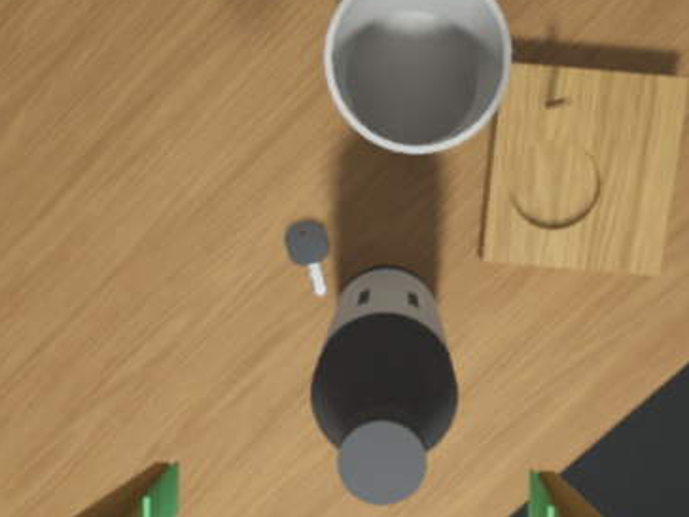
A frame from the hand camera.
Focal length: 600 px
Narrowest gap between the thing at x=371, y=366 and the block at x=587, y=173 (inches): 1.4
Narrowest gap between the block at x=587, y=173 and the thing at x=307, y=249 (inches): 3.6
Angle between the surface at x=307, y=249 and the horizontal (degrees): 0
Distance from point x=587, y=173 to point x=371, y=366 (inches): 7.4
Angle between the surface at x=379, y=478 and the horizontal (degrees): 0
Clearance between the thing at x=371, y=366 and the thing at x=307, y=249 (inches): 0.4
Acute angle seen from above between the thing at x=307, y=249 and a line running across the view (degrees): 75
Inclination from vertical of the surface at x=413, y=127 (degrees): 90
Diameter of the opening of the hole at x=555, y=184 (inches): 2.0
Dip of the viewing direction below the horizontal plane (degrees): 78
